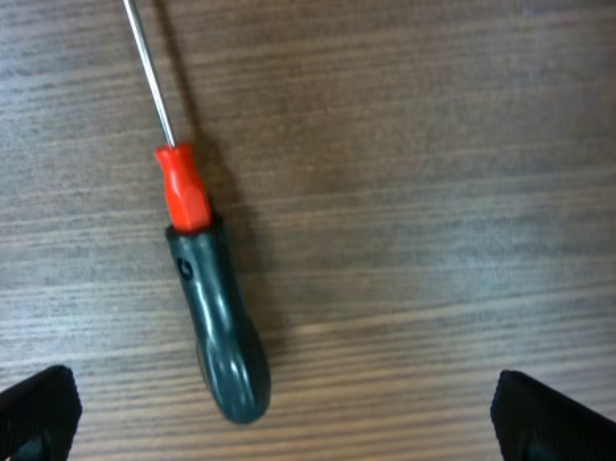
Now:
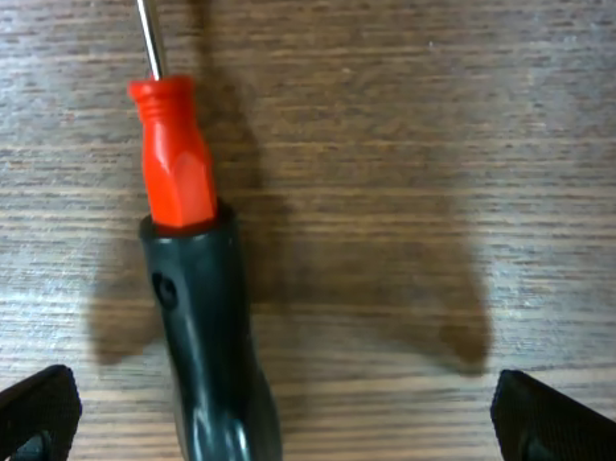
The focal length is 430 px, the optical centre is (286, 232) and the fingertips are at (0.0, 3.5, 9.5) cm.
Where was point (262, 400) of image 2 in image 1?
[251, 340]
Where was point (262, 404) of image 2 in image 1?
[252, 342]
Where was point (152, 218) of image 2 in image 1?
[173, 226]
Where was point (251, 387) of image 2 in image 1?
[243, 330]
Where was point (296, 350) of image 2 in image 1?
[272, 306]
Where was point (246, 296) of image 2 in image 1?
[233, 271]
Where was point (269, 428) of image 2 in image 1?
[259, 356]
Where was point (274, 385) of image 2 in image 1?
[261, 331]
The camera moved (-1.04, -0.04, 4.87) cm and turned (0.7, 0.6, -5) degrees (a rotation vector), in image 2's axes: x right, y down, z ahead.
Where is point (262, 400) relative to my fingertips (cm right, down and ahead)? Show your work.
In image 1: (251, 340)
Lens distortion: small
Without the rotation = (251, 340) rotated by (-0.7, -0.6, 5) degrees = (237, 342)
Parallax in y = 342 - 400 = -58 px
Pixels from centre = 342 - 232 = 110 px
Depth = (focal length * move down - pixels from centre * move ahead) / parallax = (430 * (-0.04) - 110 * 4.87) / (-58) = (-17.2 - 535.7) / (-58) = -552.9 / (-58) = 9.5 cm
Right of the camera = (x - centre x) * depth / focal length = (262 - 286) * 9.5 / 430 = -0.5 cm
Down from the camera = (y - centre y) * depth / focal length = (400 - 232) * 9.5 / 430 = 3.7 cm
From the fingertips = (right, down, depth) - fingertips = (-0.5, 3.7, 9.5) - (0.0, 3.5, 9.5) = (-0.5, 0.2, 0.0) cm
Would the fingertips close on that exact spot? yes
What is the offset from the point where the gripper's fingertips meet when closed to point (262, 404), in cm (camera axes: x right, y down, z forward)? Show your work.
In image 1: (252, 342)
Lens distortion: small
Without the rotation = (252, 342) rotated by (-0.7, -0.6, 5) degrees = (238, 344)
Parallax in y = 344 - 404 = -60 px
Pixels from centre = 344 - 232 = 112 px
Depth = (focal length * move down - pixels from centre * move ahead) / parallax = (430 * (-0.04) - 112 * 4.87) / (-60) = (-17.2 - 545.44) / (-60) = -562.64 / (-60) = 9.4 cm
Right of the camera = (x - centre x) * depth / focal length = (262 - 286) * 9.4 / 430 = -0.5 cm
Down from the camera = (y - centre y) * depth / focal length = (404 - 232) * 9.4 / 430 = 3.8 cm
From the fingertips = (right, down, depth) - fingertips = (-0.5, 3.8, 9.4) - (0.0, 3.5, 9.5) = (-0.5, 0.3, -0.1) cm
Would the fingertips close on that exact spot? yes
